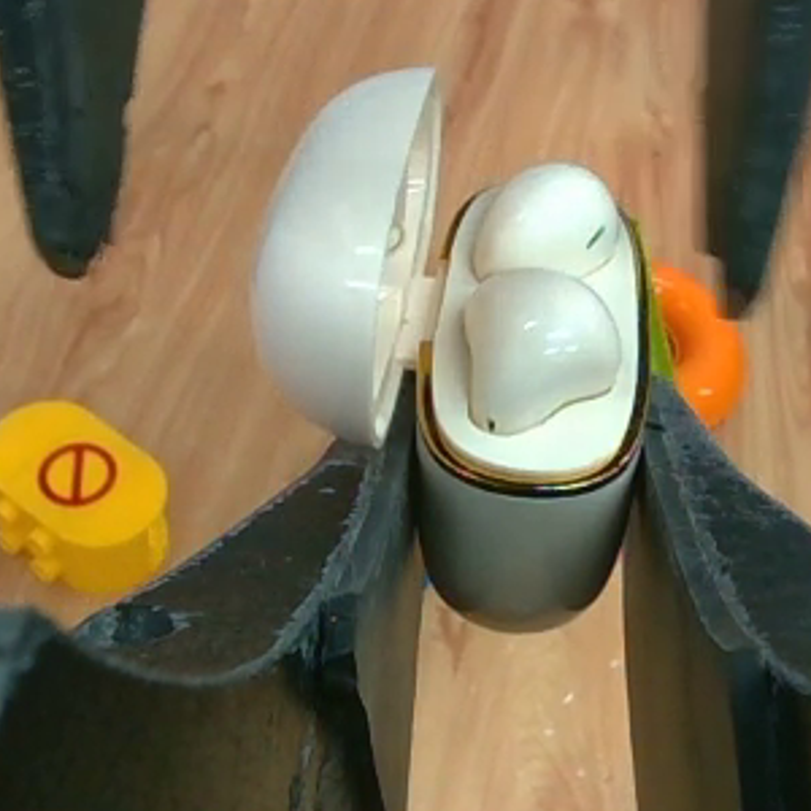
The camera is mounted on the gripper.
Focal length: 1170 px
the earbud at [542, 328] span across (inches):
0.6
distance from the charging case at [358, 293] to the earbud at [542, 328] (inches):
0.7
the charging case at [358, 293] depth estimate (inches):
4.0
